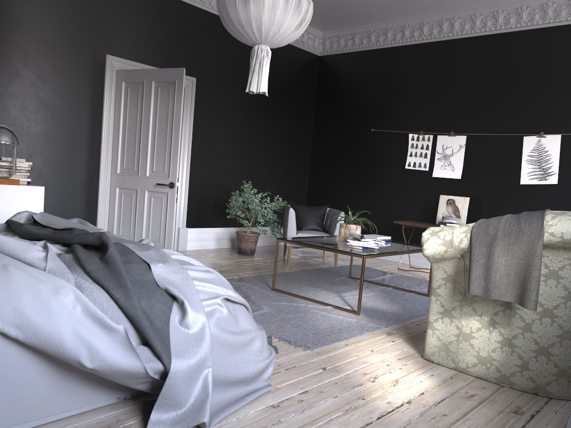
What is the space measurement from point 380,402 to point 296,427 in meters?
0.59

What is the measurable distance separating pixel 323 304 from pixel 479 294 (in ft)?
6.58

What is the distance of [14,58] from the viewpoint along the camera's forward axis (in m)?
5.40

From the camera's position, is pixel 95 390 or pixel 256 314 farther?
pixel 256 314

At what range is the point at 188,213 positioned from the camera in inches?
291

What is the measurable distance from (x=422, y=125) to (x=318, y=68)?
2467 mm

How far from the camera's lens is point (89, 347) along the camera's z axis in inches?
82.8

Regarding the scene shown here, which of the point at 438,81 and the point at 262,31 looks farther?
the point at 438,81

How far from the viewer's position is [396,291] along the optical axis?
5.72 metres

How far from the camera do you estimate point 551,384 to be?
2972mm

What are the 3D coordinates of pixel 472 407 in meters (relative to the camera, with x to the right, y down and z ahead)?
(1.05, 1.03, 2.76)

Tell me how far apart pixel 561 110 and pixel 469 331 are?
15.3 ft

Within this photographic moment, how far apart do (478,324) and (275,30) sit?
2.60 meters

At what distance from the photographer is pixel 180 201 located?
286 inches

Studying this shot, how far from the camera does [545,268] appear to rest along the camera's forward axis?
2941mm

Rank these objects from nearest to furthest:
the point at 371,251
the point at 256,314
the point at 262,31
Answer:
1. the point at 262,31
2. the point at 256,314
3. the point at 371,251

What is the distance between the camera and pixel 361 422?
2.47m

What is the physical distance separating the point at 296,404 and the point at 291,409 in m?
0.06

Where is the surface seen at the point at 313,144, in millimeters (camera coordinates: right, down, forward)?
(520, -1495, 9320)

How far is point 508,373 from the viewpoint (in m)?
3.09

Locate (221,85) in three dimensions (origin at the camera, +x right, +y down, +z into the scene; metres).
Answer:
(-0.99, -2.12, 7.56)

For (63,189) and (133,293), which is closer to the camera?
(133,293)

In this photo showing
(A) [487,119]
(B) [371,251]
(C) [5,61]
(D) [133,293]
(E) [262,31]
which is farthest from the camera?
(A) [487,119]
